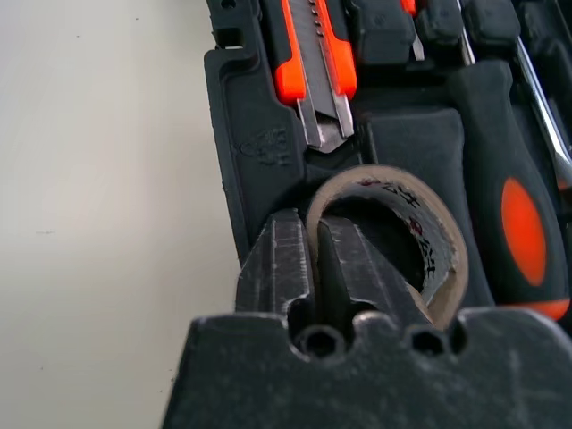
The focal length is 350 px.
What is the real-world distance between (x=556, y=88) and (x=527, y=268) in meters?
0.076

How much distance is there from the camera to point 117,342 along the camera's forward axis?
0.113m

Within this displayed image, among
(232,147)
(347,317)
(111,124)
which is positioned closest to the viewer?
(347,317)

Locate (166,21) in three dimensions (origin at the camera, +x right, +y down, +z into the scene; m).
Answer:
(-0.047, -0.078, 0.145)

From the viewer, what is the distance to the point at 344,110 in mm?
121

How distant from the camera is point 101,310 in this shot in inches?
4.53

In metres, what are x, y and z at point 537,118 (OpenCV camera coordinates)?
(0.096, -0.035, 0.132)

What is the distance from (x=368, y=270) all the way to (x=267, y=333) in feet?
0.083

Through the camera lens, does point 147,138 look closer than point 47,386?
No

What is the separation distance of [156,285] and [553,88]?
0.538ft

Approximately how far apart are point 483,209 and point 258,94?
81 mm

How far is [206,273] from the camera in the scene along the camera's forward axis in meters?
0.121

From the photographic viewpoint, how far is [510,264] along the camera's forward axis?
11.0cm

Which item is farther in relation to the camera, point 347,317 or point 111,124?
point 111,124

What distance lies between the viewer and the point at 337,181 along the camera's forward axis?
0.355ft

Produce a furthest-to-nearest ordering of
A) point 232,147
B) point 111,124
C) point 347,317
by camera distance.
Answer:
point 111,124
point 232,147
point 347,317

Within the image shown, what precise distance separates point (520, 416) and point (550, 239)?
85mm

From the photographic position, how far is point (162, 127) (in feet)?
0.436

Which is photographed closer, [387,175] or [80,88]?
[387,175]

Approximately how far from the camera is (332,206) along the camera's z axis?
0.118 m

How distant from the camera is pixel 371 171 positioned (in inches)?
4.28

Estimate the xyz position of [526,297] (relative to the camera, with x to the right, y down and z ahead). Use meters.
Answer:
(0.075, 0.026, 0.108)

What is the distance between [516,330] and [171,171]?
0.366 ft
